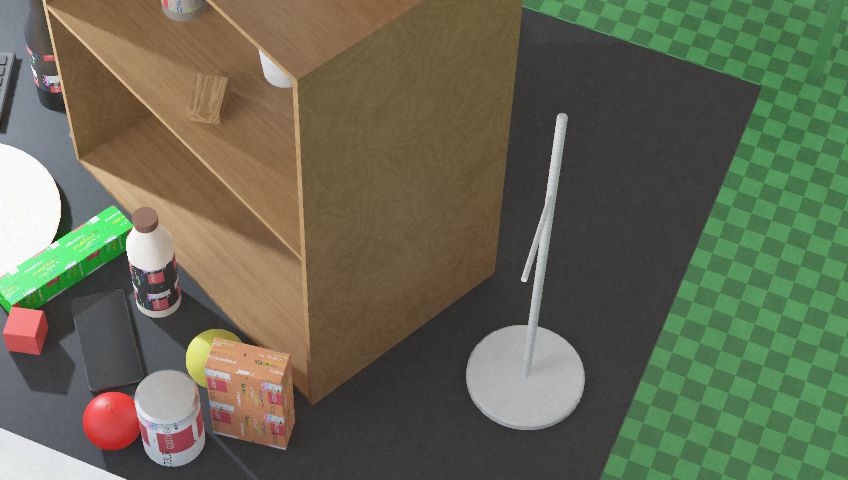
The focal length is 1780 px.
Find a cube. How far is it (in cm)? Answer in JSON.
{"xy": [25, 330], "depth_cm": 218.8}
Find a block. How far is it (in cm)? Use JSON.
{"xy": [208, 99], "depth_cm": 203.1}
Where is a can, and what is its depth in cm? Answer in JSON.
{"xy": [170, 417], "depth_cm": 204.4}
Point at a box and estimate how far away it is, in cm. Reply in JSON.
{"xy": [65, 261], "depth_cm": 225.2}
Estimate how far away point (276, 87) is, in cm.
207.3
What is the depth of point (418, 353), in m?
2.232
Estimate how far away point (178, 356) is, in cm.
222.0
